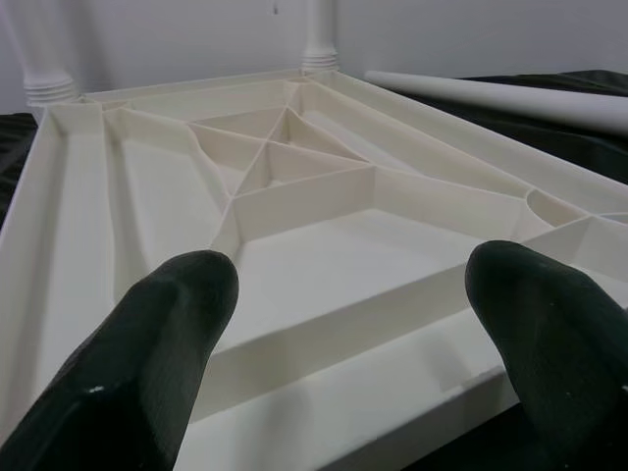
point (255,396) depth estimate (inches) = 5
farther target (point (364,455), point (340,184)) = point (340,184)
range offset point (68,231) behind point (580,328) (inches) = 6
